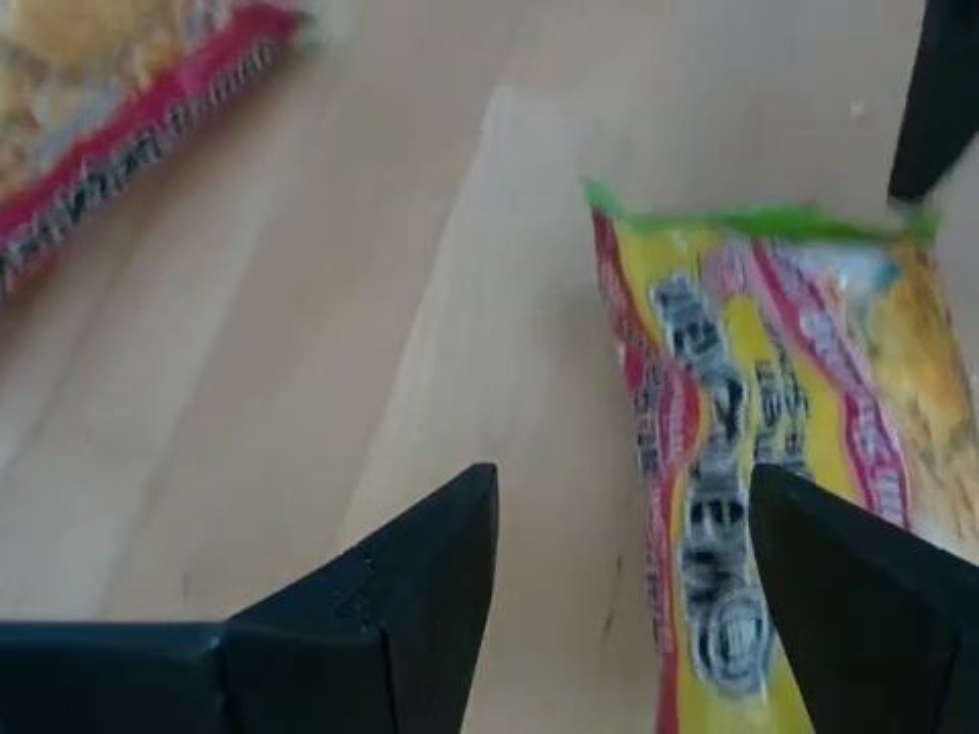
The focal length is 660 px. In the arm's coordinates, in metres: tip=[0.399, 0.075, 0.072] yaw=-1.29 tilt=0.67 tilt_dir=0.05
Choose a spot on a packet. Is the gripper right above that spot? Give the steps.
Packet: pixel (788, 349)
Where the gripper would land: (547, 527)
Error right in the image: about 0.054 m
Error up in the image: about 0.041 m
Image right, in the arm's axes = (cos(yaw), sin(yaw)) = (cos(-1.29), sin(-1.29)) = (0.277, -0.961)
Image up, in the arm's axes = (-sin(yaw), cos(yaw)) = (0.961, 0.277)
Move = error right * image right + error up * image up = 0.054 * (0.277, -0.961) + 0.041 * (0.961, 0.277) = (0.054, -0.041) m
New position = tip + move = (0.399, 0.075) + (0.054, -0.041) = (0.453, 0.034) m
Distance to move = sqrt(0.054^2 + (-0.041)^2) = 0.068 m
Lined up (within 0.02 m)? 0.068 >= 0.02, so no
